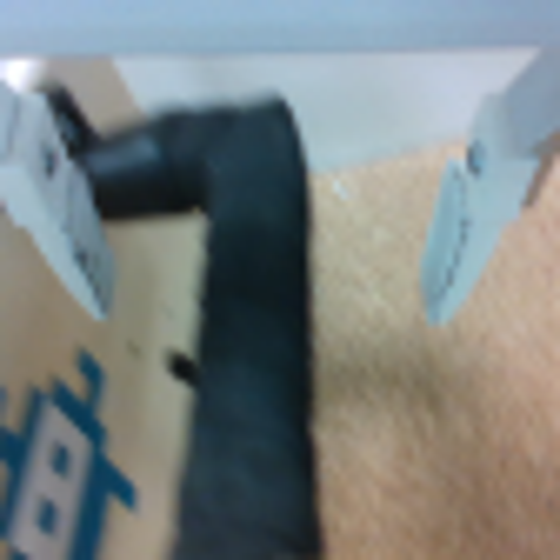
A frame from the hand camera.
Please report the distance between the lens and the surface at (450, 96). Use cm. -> The depth of the surface at (450, 96) is 28.7 cm.
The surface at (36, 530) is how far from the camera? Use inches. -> The camera sees the surface at (36, 530) at a depth of 6.9 in.
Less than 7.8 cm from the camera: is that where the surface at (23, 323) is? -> no
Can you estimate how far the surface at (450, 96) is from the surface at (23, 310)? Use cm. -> The distance of the surface at (23, 310) from the surface at (450, 96) is about 18.8 cm.
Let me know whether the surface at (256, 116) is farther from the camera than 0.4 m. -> no
